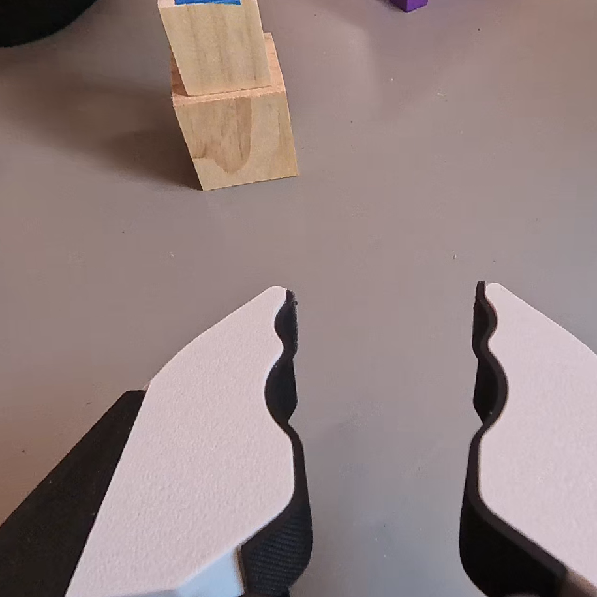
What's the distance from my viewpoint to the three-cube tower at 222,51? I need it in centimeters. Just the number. 23.9
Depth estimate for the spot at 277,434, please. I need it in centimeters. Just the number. 8.4
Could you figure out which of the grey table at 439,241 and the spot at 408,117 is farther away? spot at 408,117
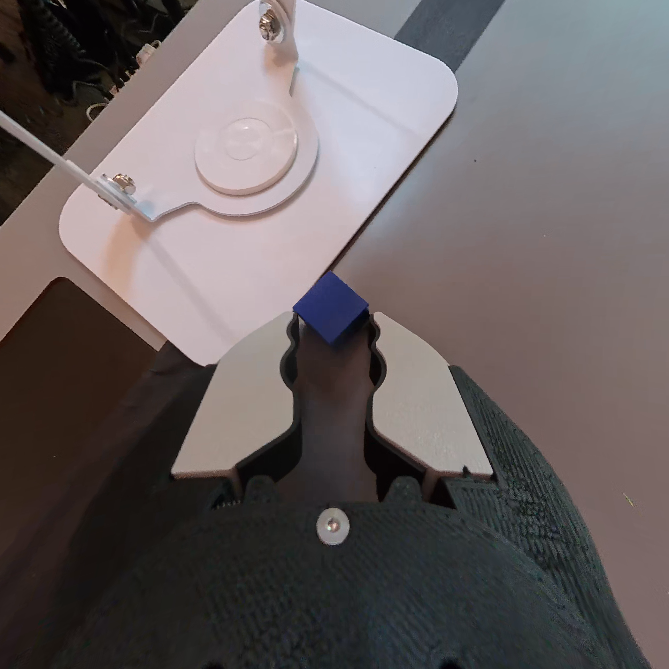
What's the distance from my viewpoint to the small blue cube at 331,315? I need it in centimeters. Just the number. 12.5
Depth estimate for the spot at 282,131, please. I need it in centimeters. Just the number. 16.3
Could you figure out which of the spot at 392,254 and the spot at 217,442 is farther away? spot at 392,254
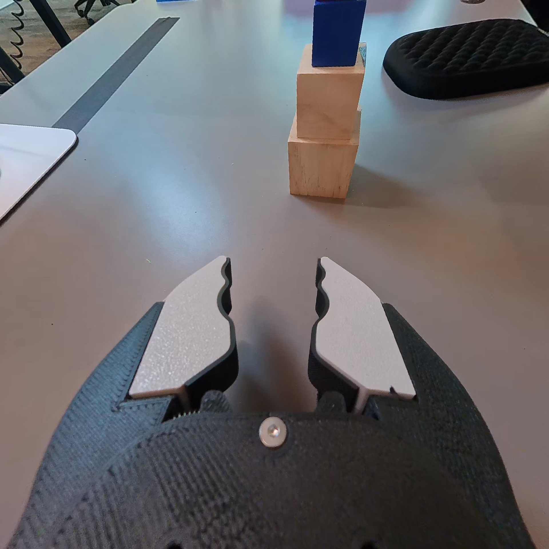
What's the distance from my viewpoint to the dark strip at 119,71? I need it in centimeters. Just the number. 36.1
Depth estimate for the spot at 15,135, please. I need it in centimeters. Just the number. 29.1
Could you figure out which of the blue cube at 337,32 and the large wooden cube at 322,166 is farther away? large wooden cube
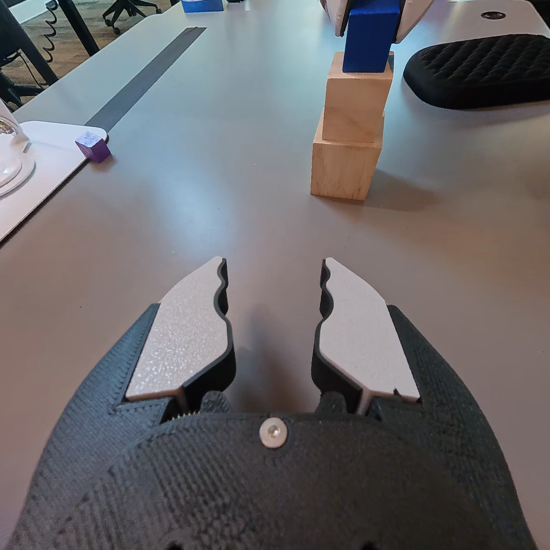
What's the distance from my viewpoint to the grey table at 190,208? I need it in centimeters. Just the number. 22.5
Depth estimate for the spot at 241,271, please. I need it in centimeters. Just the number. 18.6
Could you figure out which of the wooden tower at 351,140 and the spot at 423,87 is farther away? spot at 423,87
